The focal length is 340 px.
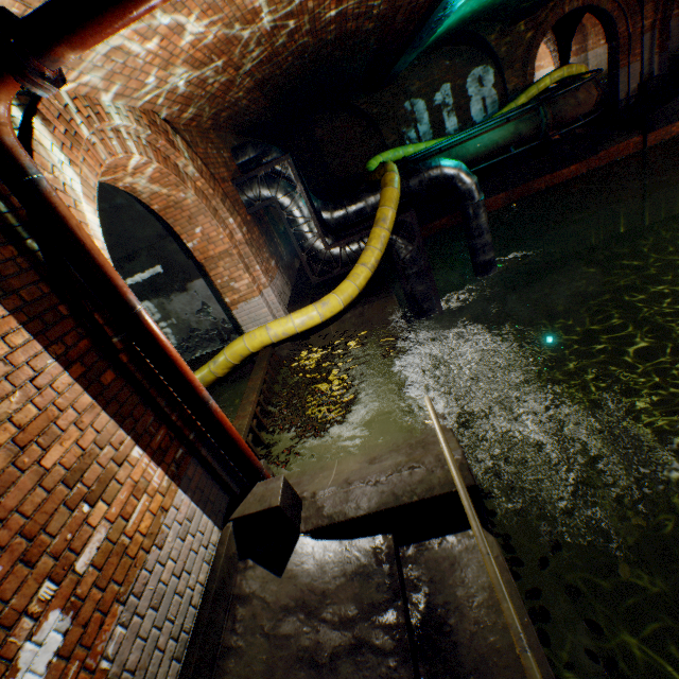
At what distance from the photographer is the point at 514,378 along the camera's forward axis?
11070mm

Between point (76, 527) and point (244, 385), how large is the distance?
5.03 m

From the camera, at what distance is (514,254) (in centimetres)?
1455

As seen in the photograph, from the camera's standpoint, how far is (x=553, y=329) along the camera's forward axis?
12.7 m

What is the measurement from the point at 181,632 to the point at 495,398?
1025cm

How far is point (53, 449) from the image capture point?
203 cm

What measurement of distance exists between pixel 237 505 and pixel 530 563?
6.31 m

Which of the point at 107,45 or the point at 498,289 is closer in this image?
the point at 107,45

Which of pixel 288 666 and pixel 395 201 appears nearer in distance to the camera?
pixel 288 666

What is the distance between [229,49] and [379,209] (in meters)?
3.75

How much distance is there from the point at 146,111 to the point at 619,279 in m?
16.0

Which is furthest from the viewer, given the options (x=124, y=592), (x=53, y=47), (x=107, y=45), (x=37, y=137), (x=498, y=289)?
(x=498, y=289)

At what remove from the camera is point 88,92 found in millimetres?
3270

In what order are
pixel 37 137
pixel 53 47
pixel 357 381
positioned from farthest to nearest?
pixel 357 381
pixel 37 137
pixel 53 47

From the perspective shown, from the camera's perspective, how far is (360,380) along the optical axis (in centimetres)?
599

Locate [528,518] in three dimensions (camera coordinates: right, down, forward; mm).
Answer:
(4068, 3840, 7293)

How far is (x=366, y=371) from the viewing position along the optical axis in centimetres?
618

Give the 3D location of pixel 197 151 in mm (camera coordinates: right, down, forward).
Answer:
(-2461, -3272, 5898)

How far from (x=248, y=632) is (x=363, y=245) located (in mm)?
6952

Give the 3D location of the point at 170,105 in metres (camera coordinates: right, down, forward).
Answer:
(-2.35, -3.25, 4.72)

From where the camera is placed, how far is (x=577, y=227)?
14070 mm

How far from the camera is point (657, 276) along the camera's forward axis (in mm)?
12648

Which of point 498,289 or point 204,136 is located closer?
point 204,136
